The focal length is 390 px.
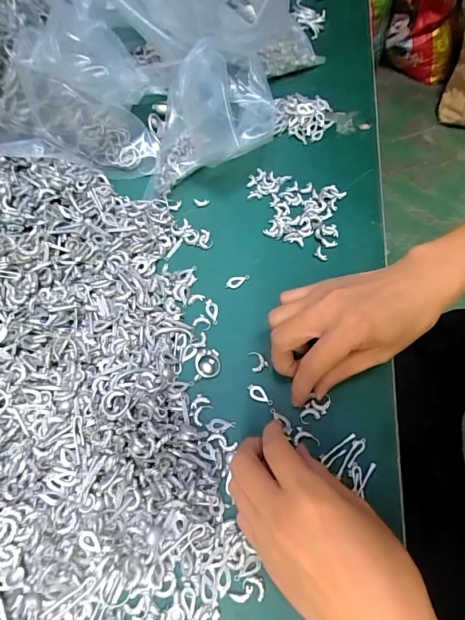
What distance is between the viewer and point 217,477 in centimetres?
25.5

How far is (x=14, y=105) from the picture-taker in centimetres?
35.3

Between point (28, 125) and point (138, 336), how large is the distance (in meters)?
0.235

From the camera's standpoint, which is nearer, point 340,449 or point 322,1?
point 340,449

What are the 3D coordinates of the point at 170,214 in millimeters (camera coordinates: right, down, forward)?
(-55, -86, 350)

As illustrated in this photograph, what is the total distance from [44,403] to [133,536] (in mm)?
107

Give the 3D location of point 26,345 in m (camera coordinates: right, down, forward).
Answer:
(-0.149, 0.026, 0.287)

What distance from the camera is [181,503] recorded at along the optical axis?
0.242 m

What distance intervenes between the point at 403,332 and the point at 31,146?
35.7cm

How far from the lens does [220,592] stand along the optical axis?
231 mm

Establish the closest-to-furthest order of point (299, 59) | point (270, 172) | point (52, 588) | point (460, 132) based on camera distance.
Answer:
point (52, 588) < point (270, 172) < point (299, 59) < point (460, 132)

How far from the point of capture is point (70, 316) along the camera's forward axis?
11.74 inches

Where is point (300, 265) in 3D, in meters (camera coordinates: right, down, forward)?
(0.058, -0.037, 0.325)

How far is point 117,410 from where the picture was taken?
10.34 inches

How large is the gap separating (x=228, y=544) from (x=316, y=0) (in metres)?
0.585

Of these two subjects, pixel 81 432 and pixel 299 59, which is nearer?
pixel 81 432

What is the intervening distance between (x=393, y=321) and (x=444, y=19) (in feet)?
5.377

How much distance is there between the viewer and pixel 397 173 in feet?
4.319

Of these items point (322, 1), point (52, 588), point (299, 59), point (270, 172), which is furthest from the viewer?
point (322, 1)

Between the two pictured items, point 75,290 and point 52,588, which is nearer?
point 52,588

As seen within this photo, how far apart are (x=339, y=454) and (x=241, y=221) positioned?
8.23 inches

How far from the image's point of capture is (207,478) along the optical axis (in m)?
0.253

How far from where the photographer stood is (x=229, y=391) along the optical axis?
0.928ft
